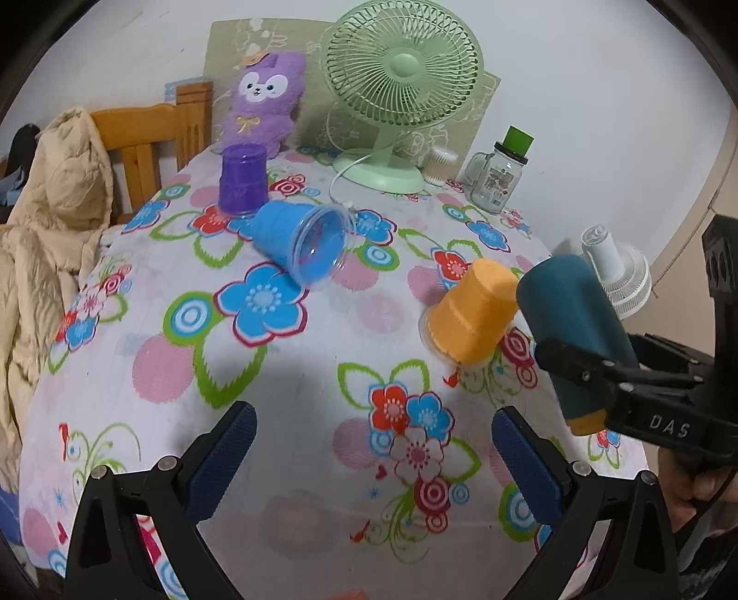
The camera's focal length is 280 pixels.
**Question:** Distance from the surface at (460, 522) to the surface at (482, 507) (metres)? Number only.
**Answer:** 0.023

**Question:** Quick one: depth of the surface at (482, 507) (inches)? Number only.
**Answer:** 6.6

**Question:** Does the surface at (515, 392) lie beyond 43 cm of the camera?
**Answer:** No.

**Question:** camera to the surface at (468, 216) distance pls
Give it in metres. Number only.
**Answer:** 0.466

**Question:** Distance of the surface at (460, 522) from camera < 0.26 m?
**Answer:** Yes.

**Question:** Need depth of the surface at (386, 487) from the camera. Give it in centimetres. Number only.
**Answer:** 16.5

